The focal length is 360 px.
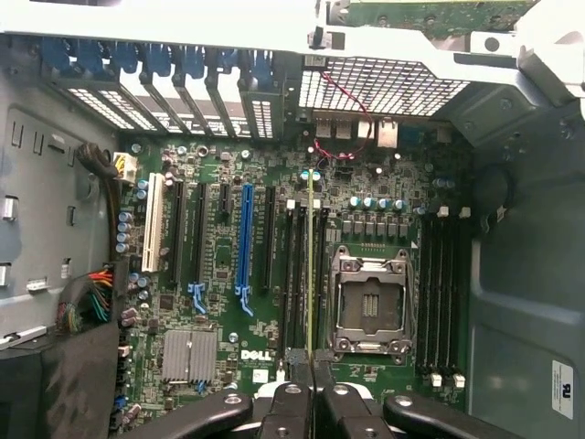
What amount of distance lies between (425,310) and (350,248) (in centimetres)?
8.8

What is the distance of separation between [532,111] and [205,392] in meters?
0.326

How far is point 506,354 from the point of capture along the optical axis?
273 mm

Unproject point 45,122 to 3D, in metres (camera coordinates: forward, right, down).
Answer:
(0.230, -0.159, -0.066)

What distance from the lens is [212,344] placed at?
1.034 feet

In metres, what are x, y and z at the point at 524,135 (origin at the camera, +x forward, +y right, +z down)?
(0.249, 0.162, -0.061)

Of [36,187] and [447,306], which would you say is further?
[447,306]

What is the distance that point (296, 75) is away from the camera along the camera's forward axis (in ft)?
0.785

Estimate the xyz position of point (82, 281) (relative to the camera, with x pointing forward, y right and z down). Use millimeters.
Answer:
(264, -154, 42)

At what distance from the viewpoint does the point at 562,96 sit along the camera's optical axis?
196 mm

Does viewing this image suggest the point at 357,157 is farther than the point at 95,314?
Yes

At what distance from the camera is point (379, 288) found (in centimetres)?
32.4

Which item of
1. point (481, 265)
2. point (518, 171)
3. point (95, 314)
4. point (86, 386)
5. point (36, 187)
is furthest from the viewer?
point (481, 265)

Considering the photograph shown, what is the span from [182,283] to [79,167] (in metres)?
0.126

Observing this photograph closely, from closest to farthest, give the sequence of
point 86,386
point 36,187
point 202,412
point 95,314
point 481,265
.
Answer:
point 202,412 → point 36,187 → point 86,386 → point 95,314 → point 481,265

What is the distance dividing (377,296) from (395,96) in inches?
6.72

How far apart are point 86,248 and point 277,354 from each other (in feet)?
0.602

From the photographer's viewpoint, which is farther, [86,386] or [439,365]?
[439,365]

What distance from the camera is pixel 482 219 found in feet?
1.041

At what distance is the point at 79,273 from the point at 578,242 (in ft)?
1.129

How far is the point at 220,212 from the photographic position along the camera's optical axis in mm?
326

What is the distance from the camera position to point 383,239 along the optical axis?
330 mm

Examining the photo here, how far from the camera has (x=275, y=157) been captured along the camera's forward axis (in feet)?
1.091
